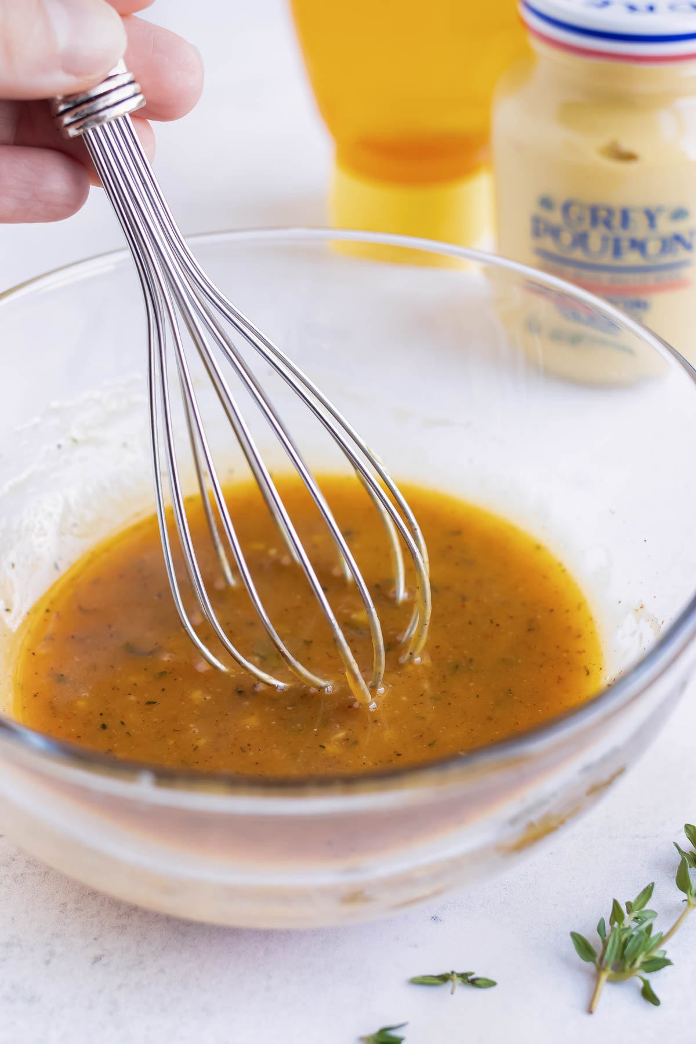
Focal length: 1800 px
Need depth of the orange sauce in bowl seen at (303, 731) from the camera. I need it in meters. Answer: 0.350 m.
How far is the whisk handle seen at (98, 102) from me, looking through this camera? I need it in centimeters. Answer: 32.0 cm.
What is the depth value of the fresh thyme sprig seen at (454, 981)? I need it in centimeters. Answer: 31.8 cm.
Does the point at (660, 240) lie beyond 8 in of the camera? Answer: Yes.
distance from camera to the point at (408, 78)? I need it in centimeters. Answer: 47.6 cm.
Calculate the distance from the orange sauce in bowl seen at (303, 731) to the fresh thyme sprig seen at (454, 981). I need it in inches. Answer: 2.3 in.
